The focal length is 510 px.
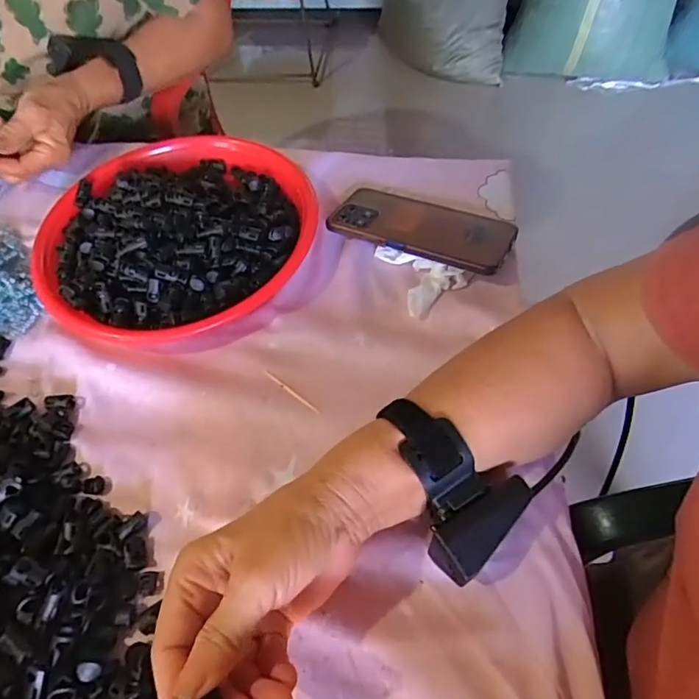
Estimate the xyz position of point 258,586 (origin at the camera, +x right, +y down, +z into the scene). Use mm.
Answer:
(-43, 114, 242)

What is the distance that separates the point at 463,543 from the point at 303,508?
98 mm

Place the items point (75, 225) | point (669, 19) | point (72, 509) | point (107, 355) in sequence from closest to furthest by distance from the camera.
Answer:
1. point (72, 509)
2. point (107, 355)
3. point (75, 225)
4. point (669, 19)

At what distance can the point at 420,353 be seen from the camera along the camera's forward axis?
39.9 centimetres

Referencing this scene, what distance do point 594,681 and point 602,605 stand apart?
0.088 meters

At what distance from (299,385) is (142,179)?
0.263 m

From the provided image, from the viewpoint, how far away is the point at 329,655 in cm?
29.8

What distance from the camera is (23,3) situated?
56.9 centimetres

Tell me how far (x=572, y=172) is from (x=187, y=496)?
1.683 m

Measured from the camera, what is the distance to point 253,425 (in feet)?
1.235

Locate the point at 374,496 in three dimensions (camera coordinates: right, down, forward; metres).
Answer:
(0.015, 0.085, 0.292)

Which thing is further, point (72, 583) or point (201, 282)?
point (201, 282)

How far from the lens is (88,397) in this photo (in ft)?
1.313

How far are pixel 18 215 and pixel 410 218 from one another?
16.18 inches

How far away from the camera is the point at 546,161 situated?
163.5 centimetres

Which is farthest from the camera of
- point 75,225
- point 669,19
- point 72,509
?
point 669,19

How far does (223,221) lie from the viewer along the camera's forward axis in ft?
1.487

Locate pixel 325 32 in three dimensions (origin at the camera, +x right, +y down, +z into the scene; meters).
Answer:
(-0.088, -1.162, 1.856)

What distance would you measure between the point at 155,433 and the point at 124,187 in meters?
0.245

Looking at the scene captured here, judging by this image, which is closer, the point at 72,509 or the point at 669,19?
the point at 72,509

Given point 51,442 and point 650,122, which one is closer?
point 51,442

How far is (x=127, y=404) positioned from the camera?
1.291ft

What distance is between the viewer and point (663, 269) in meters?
0.291
